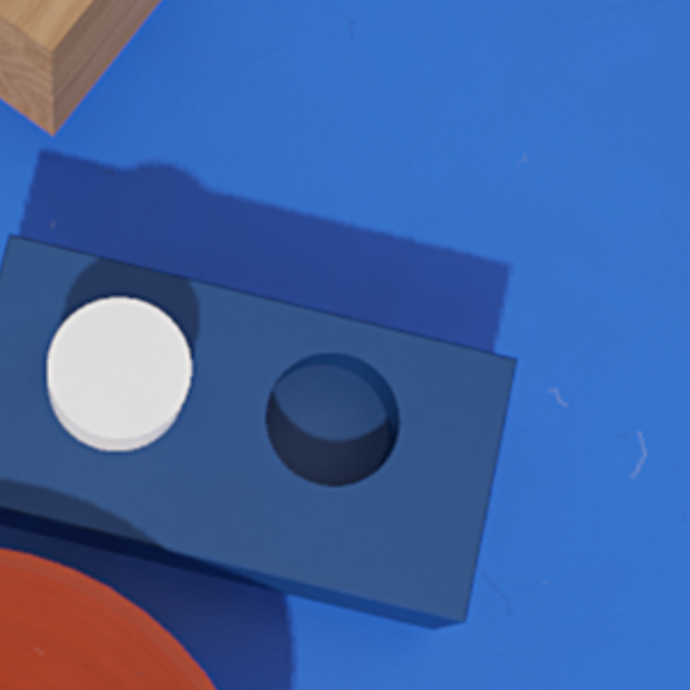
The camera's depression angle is 76°.
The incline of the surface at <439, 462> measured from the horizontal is 0°.
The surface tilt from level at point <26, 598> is 63°.
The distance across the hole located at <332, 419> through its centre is 0.02 metres.
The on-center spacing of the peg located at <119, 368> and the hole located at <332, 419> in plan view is 0.04 metres.
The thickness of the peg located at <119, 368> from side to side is 0.02 metres.
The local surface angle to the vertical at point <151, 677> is 27°.
